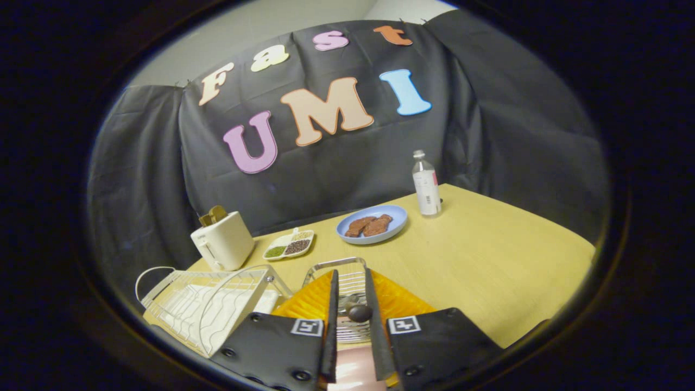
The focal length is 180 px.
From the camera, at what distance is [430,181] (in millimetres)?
424

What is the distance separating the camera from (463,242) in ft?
0.97

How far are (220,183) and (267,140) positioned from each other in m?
0.40

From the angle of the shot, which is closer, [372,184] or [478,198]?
[478,198]

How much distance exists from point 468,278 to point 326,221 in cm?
54.5

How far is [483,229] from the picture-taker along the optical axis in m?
0.30

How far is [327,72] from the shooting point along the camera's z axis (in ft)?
2.07

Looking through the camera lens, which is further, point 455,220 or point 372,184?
point 372,184

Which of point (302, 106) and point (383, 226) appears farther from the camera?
point (302, 106)

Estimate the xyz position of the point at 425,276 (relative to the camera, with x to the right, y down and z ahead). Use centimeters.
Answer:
(12.8, 14.3, 25.8)

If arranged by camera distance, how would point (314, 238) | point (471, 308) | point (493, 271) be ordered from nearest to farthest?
1. point (471, 308)
2. point (493, 271)
3. point (314, 238)

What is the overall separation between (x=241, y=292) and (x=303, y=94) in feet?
2.92

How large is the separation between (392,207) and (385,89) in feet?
2.05

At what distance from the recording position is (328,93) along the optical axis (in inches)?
26.24

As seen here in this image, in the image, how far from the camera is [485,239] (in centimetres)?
27.1

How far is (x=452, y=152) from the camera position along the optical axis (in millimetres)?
710

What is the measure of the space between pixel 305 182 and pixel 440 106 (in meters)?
0.76

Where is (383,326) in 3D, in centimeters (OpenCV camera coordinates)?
(1.6, 7.0, 6.5)

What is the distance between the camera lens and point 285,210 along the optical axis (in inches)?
32.24

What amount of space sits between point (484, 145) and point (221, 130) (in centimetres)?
139.2

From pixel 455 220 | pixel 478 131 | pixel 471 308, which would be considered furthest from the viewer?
pixel 478 131

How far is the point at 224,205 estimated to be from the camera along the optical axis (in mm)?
813

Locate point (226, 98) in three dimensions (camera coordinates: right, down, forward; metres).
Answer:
(-0.710, -0.681, 0.646)
